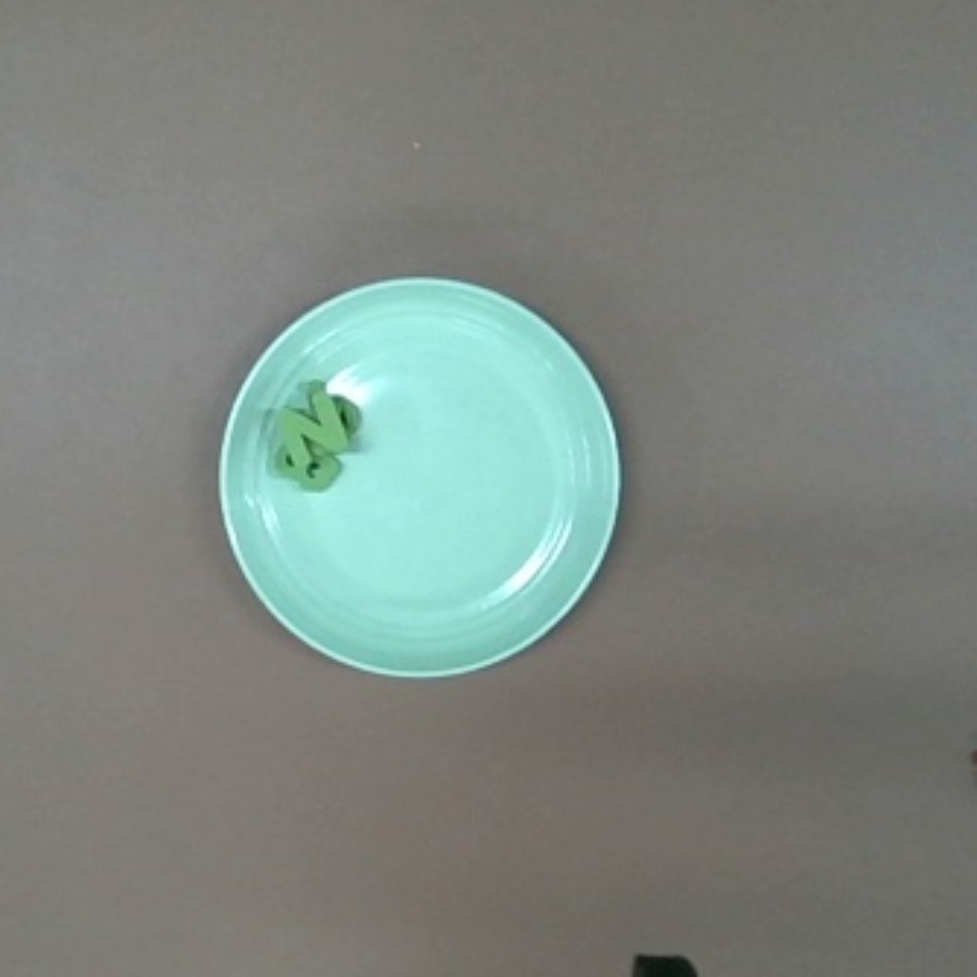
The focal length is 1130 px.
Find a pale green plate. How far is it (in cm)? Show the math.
Pixel: (459, 535)
Edge pixels: (220, 478), (619, 478)
Size in pixels = 619 - 220 = 399 px
Actual size ≈ 20.0 cm
Depth = focal length * actual size / size in pixels = 1130 * 20.0 / 399 = 56.6 cm
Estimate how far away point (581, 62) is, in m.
0.553
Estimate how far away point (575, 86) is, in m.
0.555
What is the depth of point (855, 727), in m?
0.599
